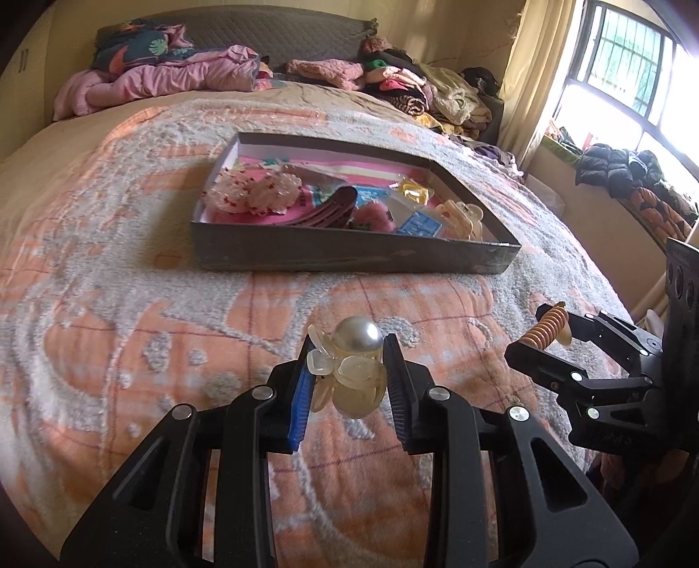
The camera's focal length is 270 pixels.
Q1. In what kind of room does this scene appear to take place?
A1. a bedroom

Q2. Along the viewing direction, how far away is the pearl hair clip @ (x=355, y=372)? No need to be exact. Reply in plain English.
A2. 9 cm, roughly.

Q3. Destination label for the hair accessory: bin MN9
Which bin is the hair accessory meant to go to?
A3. bin MN9

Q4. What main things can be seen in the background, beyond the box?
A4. piled clothes, bedding, a headboard, a curtain and a window

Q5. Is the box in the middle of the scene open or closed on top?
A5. open on top

